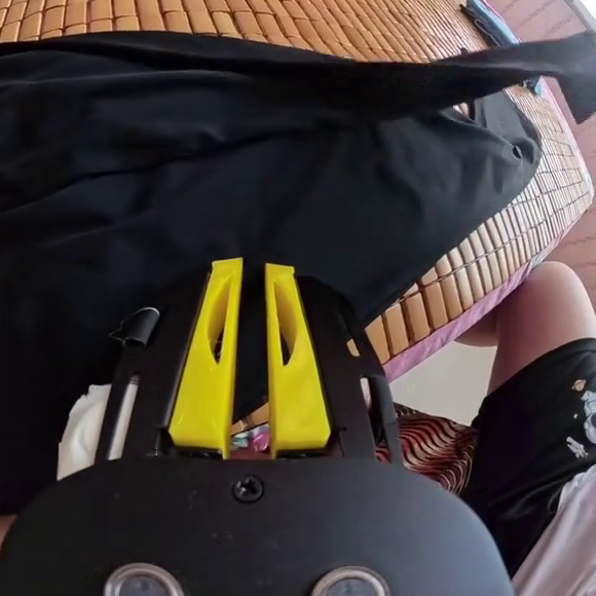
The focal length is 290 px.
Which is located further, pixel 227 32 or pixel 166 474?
pixel 227 32

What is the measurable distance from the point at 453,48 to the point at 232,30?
464 mm

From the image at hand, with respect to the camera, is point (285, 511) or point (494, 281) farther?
point (494, 281)

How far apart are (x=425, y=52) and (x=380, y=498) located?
546mm

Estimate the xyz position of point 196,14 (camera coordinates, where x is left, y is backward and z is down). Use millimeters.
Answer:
(96, -192, -290)

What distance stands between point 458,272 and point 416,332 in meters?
0.087

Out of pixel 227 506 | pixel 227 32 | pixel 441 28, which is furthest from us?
pixel 441 28

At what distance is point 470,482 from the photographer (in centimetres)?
30.4

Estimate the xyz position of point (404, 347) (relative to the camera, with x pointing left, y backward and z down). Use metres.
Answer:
(-0.093, -0.244, 0.044)

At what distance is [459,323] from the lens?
301 mm

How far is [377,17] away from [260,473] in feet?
1.799

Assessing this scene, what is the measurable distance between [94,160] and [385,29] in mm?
451

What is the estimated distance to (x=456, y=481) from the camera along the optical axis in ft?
0.986

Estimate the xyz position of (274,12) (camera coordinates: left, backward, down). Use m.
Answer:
(0.015, -0.233, -0.332)

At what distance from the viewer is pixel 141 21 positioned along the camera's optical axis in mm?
167

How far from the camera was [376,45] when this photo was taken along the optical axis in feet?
0.954

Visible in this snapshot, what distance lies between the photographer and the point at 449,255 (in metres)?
0.274

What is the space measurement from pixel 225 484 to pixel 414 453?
0.399 metres

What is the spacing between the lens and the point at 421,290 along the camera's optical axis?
0.253 metres

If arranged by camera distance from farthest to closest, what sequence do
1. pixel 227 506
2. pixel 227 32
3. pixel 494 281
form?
pixel 494 281 → pixel 227 32 → pixel 227 506

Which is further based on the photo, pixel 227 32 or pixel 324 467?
pixel 227 32

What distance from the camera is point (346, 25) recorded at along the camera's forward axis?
0.911 ft

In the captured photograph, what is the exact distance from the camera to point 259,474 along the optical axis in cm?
5.3
